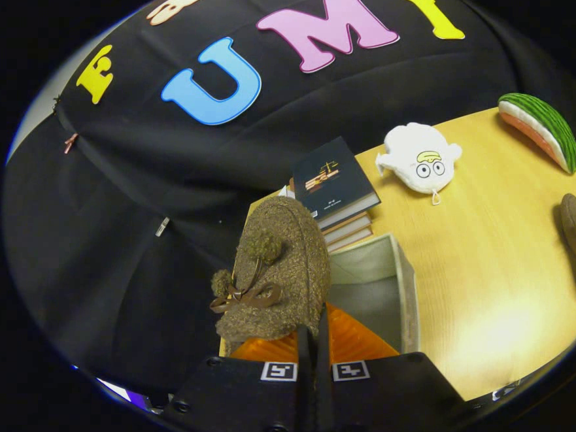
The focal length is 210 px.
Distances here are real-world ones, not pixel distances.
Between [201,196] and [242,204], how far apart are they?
200 millimetres

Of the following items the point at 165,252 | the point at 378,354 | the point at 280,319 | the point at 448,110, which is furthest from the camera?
the point at 165,252

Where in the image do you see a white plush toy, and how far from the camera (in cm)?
(421,159), 34.8 cm

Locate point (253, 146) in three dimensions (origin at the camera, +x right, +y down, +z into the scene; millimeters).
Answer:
(-131, -286, 735)

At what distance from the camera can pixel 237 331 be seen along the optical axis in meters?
0.103

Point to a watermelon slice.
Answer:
[542, 129]

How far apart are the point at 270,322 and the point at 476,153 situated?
587 millimetres

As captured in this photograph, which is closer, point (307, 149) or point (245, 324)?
point (245, 324)

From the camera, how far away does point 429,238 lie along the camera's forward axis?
342mm

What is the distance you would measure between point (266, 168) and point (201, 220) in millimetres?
467

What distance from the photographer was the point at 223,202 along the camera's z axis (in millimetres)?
954

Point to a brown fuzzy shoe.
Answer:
(274, 276)

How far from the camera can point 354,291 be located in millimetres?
367

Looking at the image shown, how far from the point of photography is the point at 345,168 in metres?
0.439

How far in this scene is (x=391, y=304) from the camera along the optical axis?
306mm

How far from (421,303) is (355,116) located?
0.642 m

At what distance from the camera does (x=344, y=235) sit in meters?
0.431

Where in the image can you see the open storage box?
(407, 289)

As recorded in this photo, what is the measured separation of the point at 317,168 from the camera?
1.655ft

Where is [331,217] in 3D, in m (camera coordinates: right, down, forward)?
(0.080, 0.004, 0.395)

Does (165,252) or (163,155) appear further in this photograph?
(165,252)

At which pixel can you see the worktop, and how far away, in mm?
(480,289), 220 mm
